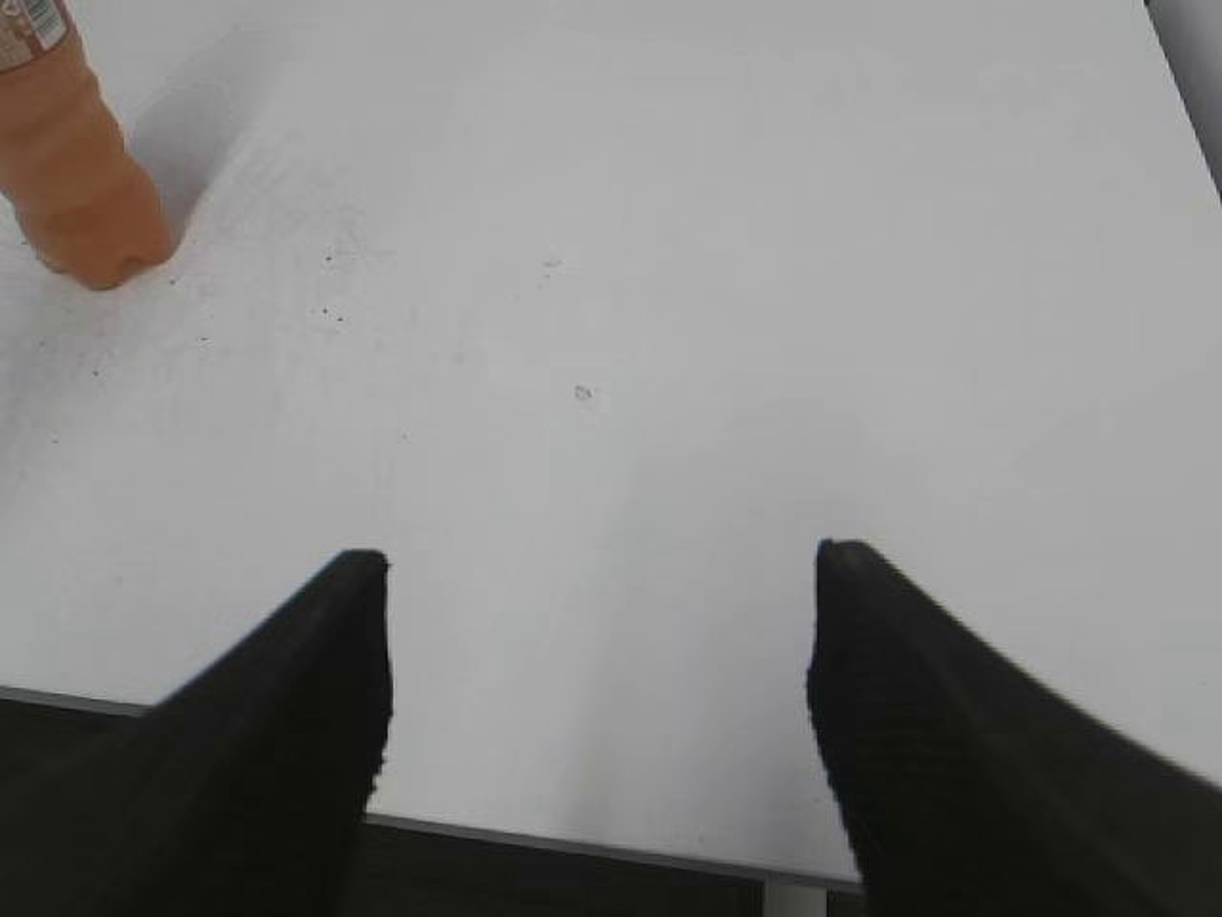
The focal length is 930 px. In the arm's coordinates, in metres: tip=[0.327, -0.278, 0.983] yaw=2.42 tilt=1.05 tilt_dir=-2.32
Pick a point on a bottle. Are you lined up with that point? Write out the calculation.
Bottle: at (86, 205)
Going straight down, the gripper lands at: (569, 908)
Error right in the picture: about -0.217 m
Error up in the picture: about 0.281 m
Picture right, in the arm's axes = (cos(yaw), sin(yaw)) = (cos(2.42), sin(2.42)) = (-0.751, 0.661)
Picture up, in the arm's axes = (-sin(yaw), cos(yaw)) = (-0.661, -0.751)
Move = error right * picture right + error up * picture up = -0.217 * (-0.751, 0.661) + 0.281 * (-0.661, -0.751) = (-0.023, -0.354) m
New position = tip + move = (0.327, -0.278) + (-0.023, -0.354) = (0.304, -0.632) m
Length of the move = sqrt((-0.023)^2 + (-0.354)^2) = 0.355 m
Lined up (within 0.02 m)? 0.355 >= 0.02, so no
